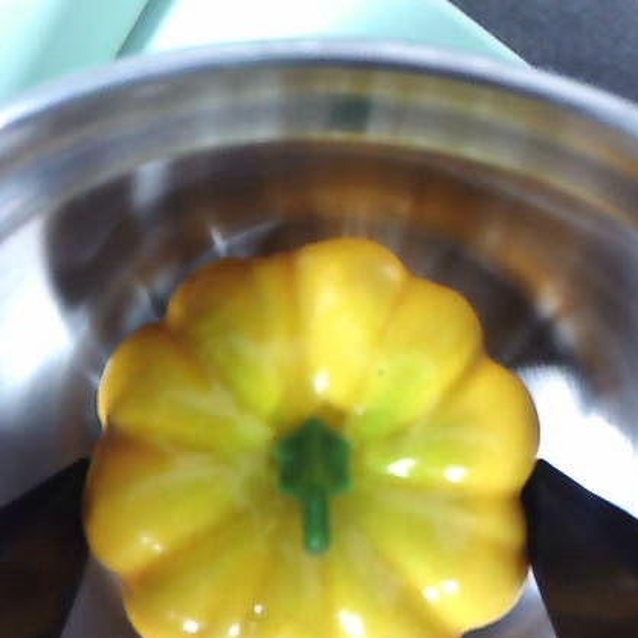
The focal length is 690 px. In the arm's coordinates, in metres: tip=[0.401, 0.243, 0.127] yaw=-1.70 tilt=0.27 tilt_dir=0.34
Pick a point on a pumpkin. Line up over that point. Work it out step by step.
Pumpkin: pixel (316, 455)
Spot straight below the gripper: (310, 480)
Gap right in the image ≈ 0.003 m
Gap up in the image ≈ 0.010 m
Image right, in the arm's axes = (cos(yaw), sin(yaw)) = (cos(-1.70), sin(-1.70)) = (-0.129, -0.992)
Image up, in the arm's axes = (-sin(yaw), cos(yaw)) = (0.992, -0.129)
Move = gap right · image right + gap up · image up = 0.003 · (-0.129, -0.992) + 0.010 · (0.992, -0.129) = (0.010, -0.004) m
New position = tip + move = (0.401, 0.243) + (0.010, -0.004) = (0.411, 0.239) m
Length of the move = √(0.010² + (-0.004)²) = 0.011 m
Already lined up (within 0.02 m)? 0.011 < 0.02, so yes
